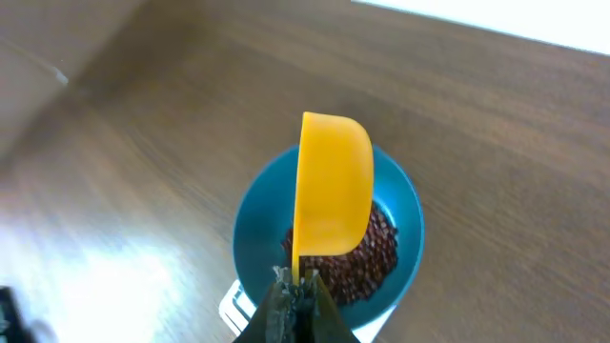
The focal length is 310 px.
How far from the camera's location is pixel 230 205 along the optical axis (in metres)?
0.43

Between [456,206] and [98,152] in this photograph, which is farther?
[98,152]

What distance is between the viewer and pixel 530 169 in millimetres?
313

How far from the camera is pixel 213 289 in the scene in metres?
0.39

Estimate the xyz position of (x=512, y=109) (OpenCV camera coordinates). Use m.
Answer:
(0.236, -0.070, 0.344)

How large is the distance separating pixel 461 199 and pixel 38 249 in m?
0.68

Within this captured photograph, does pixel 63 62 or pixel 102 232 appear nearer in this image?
pixel 102 232

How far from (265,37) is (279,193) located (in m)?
0.35

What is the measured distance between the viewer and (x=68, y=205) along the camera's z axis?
1.847 feet

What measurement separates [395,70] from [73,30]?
2.484 ft

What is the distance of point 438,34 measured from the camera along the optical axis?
1.382 ft

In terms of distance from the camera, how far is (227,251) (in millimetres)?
402

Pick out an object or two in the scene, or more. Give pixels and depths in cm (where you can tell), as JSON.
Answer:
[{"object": "bowl", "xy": [257, 229], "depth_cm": 31.2}, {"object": "scoop", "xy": [332, 191]}]

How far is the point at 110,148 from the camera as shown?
0.59 meters

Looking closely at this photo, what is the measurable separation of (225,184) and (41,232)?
39.3 centimetres

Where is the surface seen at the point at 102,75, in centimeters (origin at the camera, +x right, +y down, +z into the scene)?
(-46.6, -22.2, 71.5)

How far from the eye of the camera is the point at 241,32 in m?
0.59

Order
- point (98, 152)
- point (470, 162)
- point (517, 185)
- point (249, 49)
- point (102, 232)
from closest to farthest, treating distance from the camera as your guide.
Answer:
point (517, 185), point (470, 162), point (102, 232), point (249, 49), point (98, 152)
